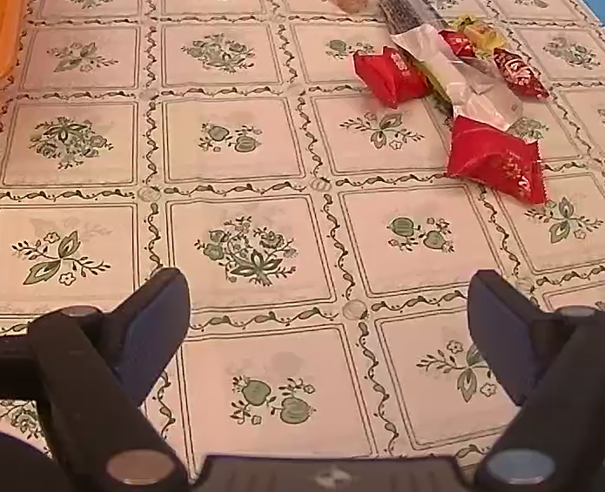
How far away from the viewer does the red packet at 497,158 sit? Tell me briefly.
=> Approximately 38.7 cm.
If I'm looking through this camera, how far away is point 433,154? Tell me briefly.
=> About 42.3 cm from the camera.
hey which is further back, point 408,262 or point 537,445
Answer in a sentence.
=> Point 408,262 is more distant.
